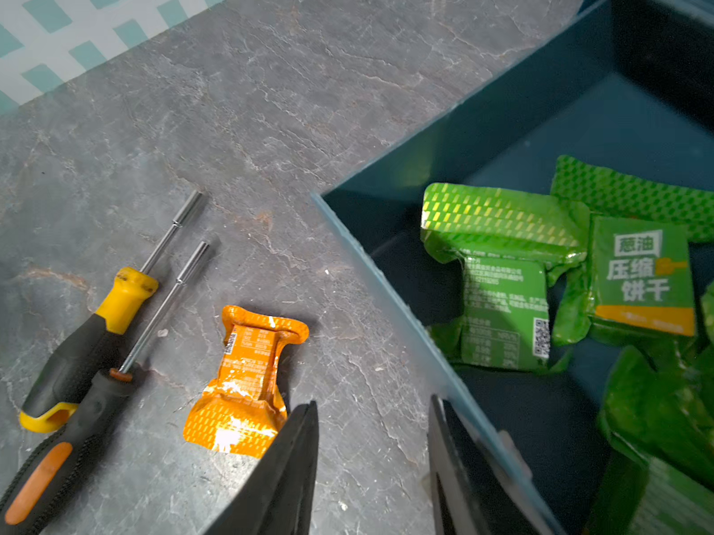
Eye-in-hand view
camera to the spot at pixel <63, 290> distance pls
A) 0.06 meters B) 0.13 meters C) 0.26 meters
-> C)
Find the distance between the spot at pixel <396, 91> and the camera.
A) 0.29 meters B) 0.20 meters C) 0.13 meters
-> A)
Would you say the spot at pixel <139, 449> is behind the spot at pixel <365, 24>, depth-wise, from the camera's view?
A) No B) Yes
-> A)
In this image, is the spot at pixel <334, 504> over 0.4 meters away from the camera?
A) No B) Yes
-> A)
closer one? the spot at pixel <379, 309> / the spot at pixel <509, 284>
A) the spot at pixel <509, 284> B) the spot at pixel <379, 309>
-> A)
